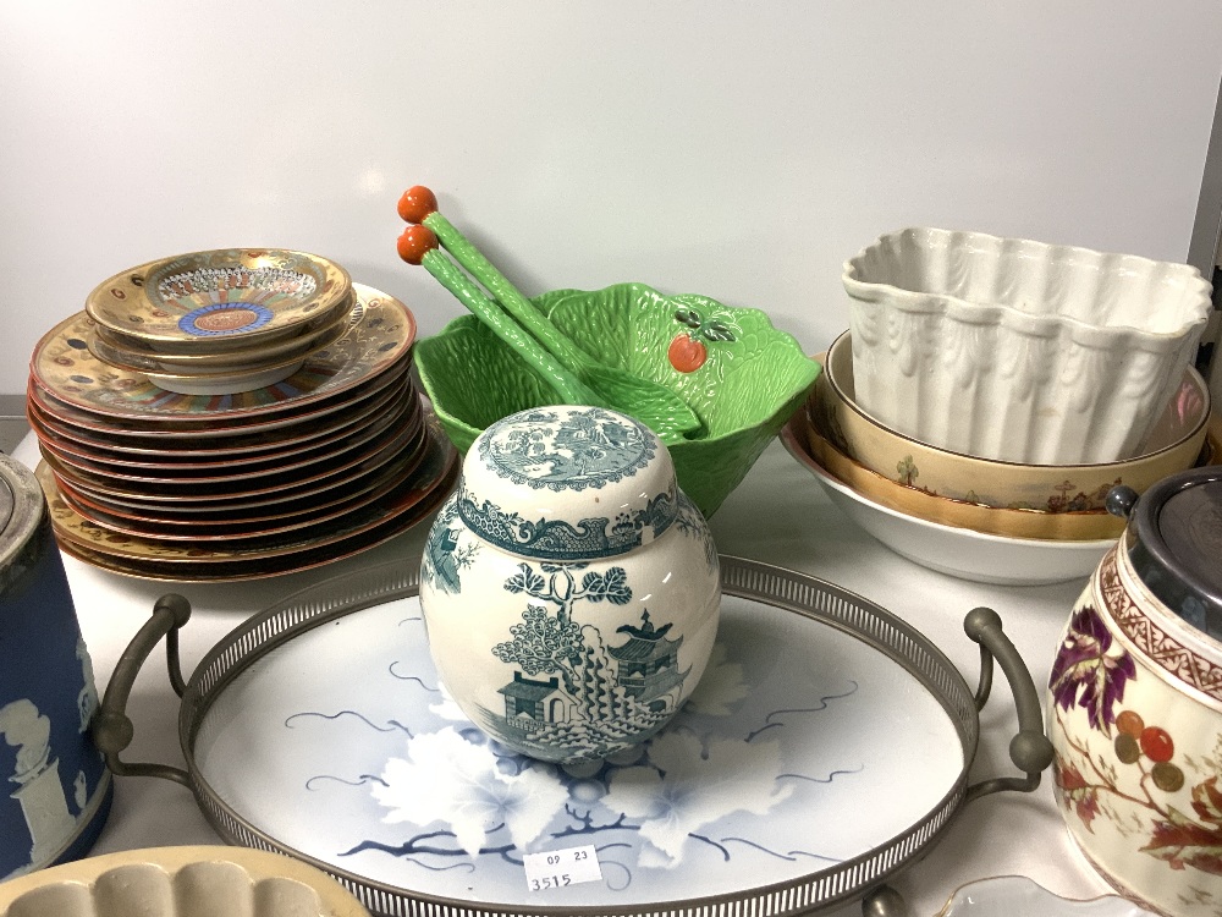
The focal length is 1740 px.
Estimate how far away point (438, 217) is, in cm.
106.9
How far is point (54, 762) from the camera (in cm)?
77.4
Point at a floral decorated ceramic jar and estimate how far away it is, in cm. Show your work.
Position in the image: (570, 585)
Edge pixels: (562, 406), (577, 766)
Apparent size = sqrt((577 - 562)**2 + (766 - 406)**2) = 360 px
Real size ~ 16.1 cm
Depth = focal length * real size / apparent size = 1740 * 16.1 / 360 = 77.8 cm
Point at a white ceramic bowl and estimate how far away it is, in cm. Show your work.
Position in the image: (1019, 342)
Edge pixels: (851, 328), (1188, 357)
Apparent size = sqrt((1188 - 851)**2 + (357 - 328)**2) = 338 px
Real size ~ 17.8 cm
Depth = focal length * real size / apparent size = 1740 * 17.8 / 338 = 91.6 cm
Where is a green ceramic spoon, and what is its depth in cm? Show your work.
Position in the image: (556, 340)
Edge pixels: (402, 201), (683, 438)
Apparent size = sqrt((683 - 402)**2 + (438 - 201)**2) = 368 px
Real size ~ 22.0 cm
Depth = focal length * real size / apparent size = 1740 * 22.0 / 368 = 104.0 cm
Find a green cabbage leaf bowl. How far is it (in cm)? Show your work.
Position in the image: (639, 346)
Edge pixels: (416, 353), (808, 386)
Apparent size = sqrt((808 - 416)**2 + (386 - 353)**2) = 393 px
Real size ~ 23.9 cm
Depth = focal length * real size / apparent size = 1740 * 23.9 / 393 = 105.8 cm
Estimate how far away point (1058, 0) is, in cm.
101.4
